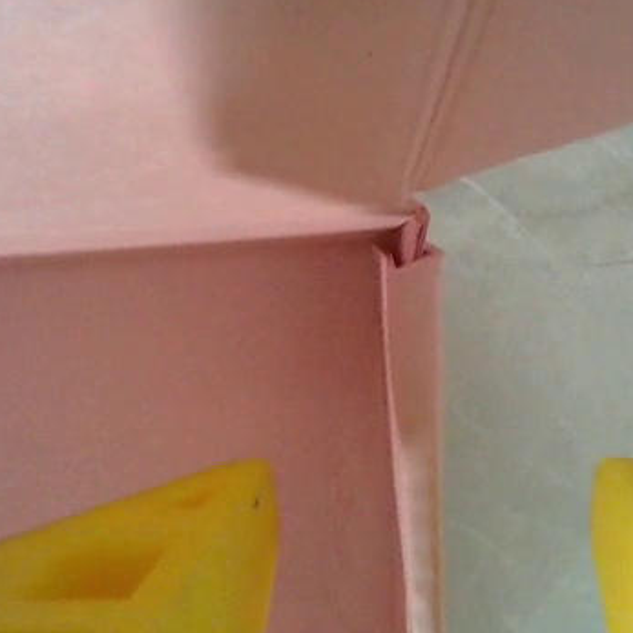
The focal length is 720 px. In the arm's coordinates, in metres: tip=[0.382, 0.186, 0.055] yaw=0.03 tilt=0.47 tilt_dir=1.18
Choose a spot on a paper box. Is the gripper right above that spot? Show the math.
Paper box: pixel (194, 110)
Where the gripper would land: (388, 410)
Gap right in the image ≈ -0.033 m
Gap up in the image ≈ 0.055 m
Image right, in the arm's axes = (cos(yaw), sin(yaw)) = (cos(0.03), sin(0.03)) = (1.000, 0.030)
Image up, in the arm's axes = (-sin(yaw), cos(yaw)) = (-0.030, 1.000)
Move = gap right × image right + gap up × image up = -0.033 × (1.000, 0.030) + 0.055 × (-0.030, 1.000) = (-0.035, 0.054) m
New position = tip + move = (0.382, 0.186) + (-0.035, 0.054) = (0.347, 0.240) m
Length of the move = √((-0.035)² + 0.054²) = 0.064 m
Lined up (within 0.02 m)? 0.064 ≥ 0.02, so no
